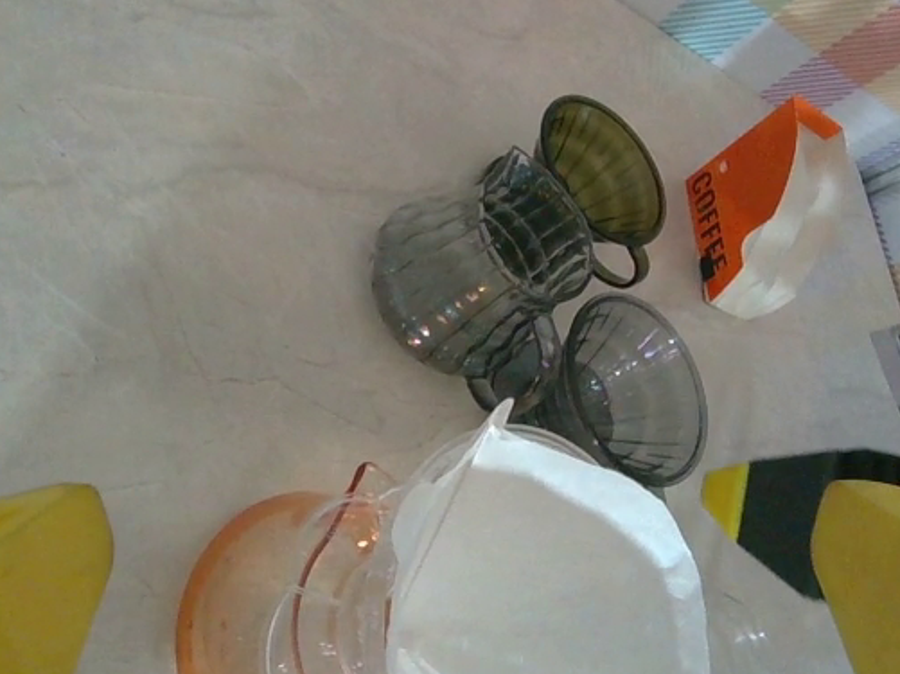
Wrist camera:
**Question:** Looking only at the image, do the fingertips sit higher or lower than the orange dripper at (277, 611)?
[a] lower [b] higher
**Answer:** [b]

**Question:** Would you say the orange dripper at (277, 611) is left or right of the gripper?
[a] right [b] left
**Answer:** [b]

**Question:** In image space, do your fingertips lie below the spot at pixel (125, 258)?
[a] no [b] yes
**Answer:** [b]

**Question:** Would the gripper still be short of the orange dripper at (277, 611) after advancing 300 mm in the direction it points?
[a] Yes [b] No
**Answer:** [b]

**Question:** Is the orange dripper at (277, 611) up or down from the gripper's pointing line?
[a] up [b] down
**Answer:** [b]

